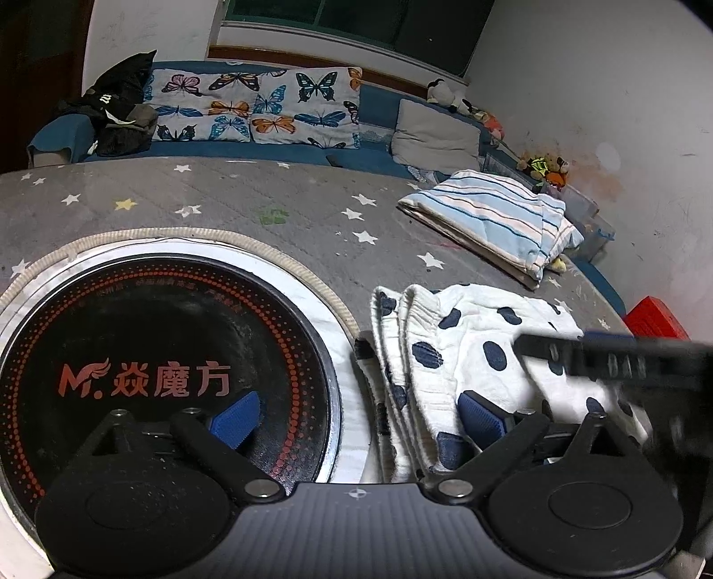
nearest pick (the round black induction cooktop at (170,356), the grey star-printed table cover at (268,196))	The round black induction cooktop
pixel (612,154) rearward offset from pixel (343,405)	107 cm
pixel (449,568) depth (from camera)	4 cm
